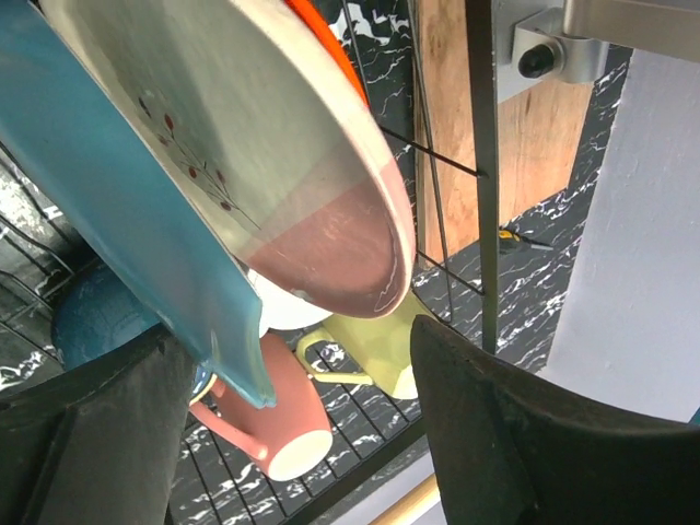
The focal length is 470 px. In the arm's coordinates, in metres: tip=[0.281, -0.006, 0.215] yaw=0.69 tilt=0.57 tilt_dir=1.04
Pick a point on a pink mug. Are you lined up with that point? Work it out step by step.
Pink mug: pixel (282, 434)
Spot straight below the gripper: (153, 136)
Offset right in the image ≈ 0.030 m
Offset up in the image ≈ -0.214 m
Image right, in the arm's axes = (cos(yaw), sin(yaw)) = (cos(0.69), sin(0.69)) = (0.771, 0.637)
Image up, in the arm's axes = (-sin(yaw), cos(yaw)) = (-0.637, 0.771)
Move = offset right × image right + offset up × image up = 0.030 × (0.771, 0.637) + (-0.214) × (-0.637, 0.771) = (0.159, -0.146) m
New position = tip + move = (0.281, -0.006) + (0.159, -0.146) = (0.440, -0.152) m
Distance to move = √(0.159² + (-0.146)²) = 0.216 m
Lined up (within 0.02 m)? 0.216 ≥ 0.02, so no
